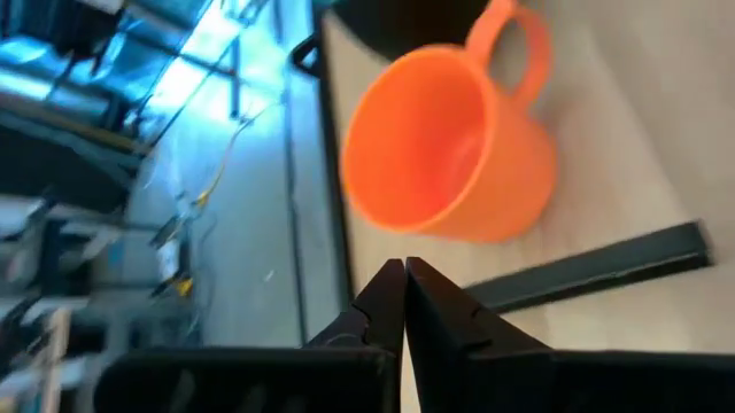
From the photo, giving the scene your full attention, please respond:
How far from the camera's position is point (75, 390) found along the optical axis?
267.3 cm

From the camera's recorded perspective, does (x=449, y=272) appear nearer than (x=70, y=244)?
Yes

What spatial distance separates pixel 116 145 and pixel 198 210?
1534 mm

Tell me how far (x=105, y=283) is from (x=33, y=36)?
2.10 metres

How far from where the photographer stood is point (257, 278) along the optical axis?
2334 millimetres

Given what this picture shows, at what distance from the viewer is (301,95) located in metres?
2.29

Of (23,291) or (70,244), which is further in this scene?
(70,244)

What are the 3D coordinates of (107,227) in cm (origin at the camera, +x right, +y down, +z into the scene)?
(-243.1, 16.1, 339.8)

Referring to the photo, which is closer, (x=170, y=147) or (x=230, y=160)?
(x=230, y=160)

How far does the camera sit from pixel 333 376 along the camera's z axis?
0.114 feet

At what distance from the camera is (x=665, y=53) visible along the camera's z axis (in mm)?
304

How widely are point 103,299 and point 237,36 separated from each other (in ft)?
7.88

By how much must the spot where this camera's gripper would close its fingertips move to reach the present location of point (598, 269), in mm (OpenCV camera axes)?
(91, 7, 54)

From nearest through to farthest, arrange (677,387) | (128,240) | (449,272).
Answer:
(677,387), (449,272), (128,240)

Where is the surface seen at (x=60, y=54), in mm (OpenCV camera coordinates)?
(-2690, -1351, 3187)

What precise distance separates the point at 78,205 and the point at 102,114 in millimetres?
990

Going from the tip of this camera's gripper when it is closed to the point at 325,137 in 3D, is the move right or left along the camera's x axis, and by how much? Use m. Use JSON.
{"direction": "left", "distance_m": 0.082}

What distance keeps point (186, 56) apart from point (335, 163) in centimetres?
328.9

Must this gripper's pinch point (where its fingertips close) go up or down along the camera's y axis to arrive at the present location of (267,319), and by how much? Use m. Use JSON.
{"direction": "down", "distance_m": 0.630}

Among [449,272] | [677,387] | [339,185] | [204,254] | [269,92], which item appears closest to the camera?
[677,387]

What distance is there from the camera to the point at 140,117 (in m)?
4.04

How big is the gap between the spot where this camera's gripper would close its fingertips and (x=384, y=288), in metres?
0.03

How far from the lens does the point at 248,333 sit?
91.66 inches

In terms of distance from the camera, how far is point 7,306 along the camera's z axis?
8.712 ft

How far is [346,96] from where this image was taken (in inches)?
23.22

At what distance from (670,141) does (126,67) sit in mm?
4427

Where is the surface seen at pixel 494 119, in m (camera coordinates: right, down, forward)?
(0.047, -0.035, 0.142)
